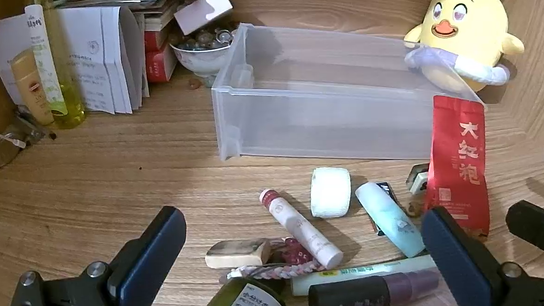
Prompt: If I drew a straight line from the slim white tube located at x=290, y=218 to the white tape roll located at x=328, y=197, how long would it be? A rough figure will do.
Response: 32 mm

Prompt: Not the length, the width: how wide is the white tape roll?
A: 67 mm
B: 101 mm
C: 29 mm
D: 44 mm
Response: C

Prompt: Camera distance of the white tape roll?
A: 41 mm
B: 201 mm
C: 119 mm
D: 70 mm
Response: B

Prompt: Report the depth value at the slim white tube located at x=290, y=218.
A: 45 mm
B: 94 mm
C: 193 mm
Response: C

